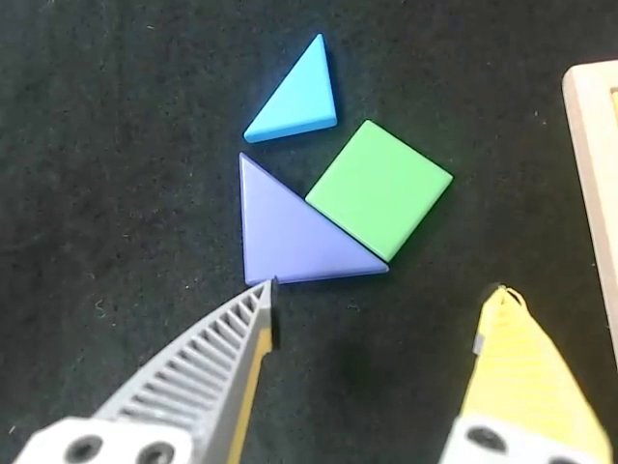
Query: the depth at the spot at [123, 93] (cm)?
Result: Estimated at 17.8cm.
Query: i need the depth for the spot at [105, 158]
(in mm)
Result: Its depth is about 173mm.
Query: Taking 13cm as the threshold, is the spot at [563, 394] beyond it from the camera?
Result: No.
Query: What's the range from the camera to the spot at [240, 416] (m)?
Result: Looks like 0.094m.
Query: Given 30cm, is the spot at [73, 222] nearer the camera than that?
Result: Yes.
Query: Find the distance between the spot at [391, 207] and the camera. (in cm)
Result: It's 13.8cm away.
